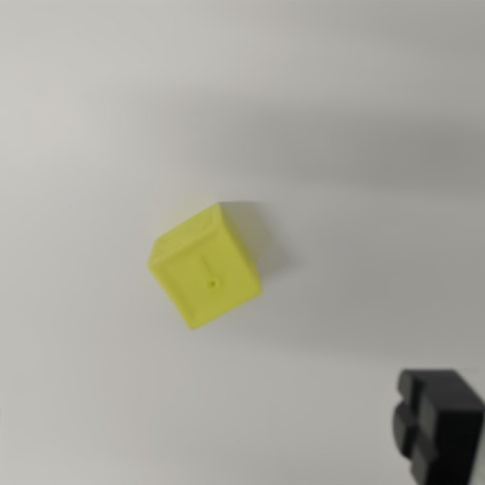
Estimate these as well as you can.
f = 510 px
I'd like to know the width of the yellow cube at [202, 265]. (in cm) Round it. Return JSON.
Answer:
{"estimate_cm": 6}
